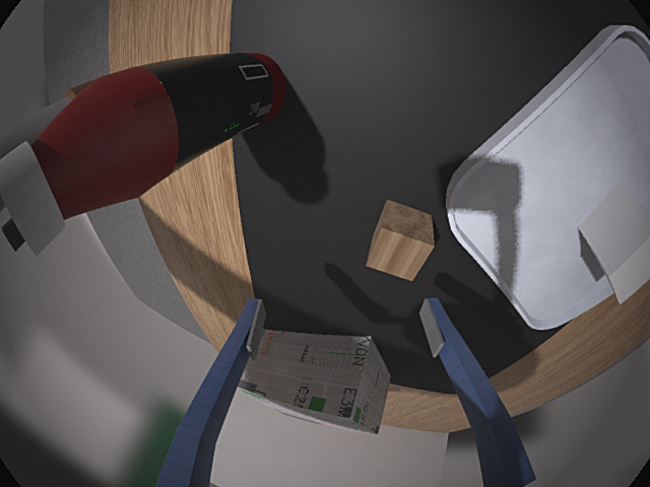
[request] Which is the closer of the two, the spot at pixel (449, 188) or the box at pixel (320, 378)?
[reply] the spot at pixel (449, 188)
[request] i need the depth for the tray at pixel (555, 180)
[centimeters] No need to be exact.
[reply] 9 cm
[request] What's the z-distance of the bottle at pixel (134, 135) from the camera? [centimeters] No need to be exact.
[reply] 5 cm
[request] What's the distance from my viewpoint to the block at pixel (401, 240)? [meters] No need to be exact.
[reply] 0.13 m
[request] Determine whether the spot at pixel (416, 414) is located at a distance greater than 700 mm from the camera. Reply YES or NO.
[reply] NO
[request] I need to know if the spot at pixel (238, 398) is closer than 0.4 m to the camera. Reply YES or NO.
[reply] NO
